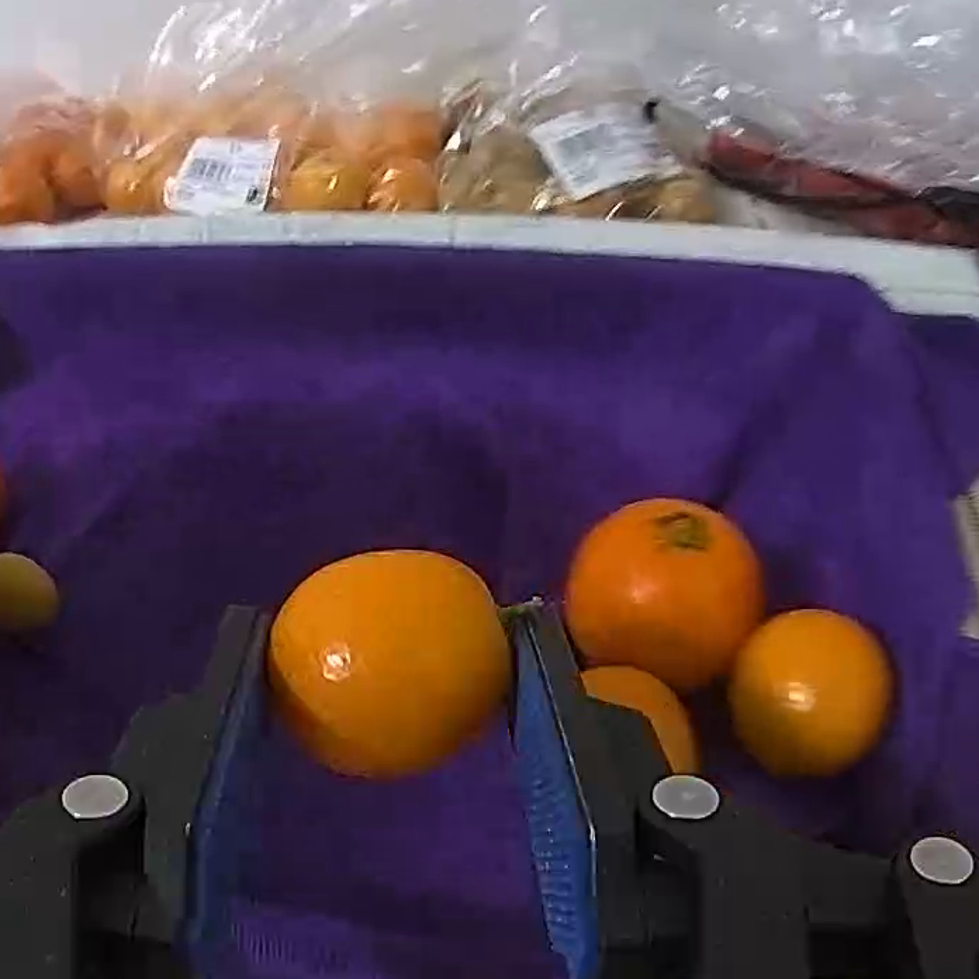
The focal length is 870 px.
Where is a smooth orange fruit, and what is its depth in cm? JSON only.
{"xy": [391, 658], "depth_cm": 10.4}
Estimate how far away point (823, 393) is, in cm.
22.0
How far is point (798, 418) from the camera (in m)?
0.222
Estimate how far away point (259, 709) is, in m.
0.104
